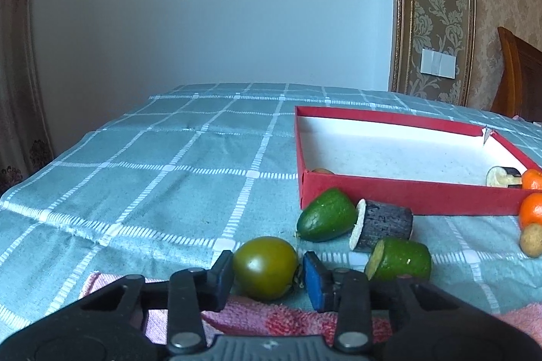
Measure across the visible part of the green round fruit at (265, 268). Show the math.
True size: about 3.2 cm
Edges: (265, 236), (265, 300)
Size in the image = 300 - 236 = 64 px
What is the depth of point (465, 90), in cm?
88.5
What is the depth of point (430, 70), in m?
0.83
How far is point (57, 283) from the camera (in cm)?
14.1
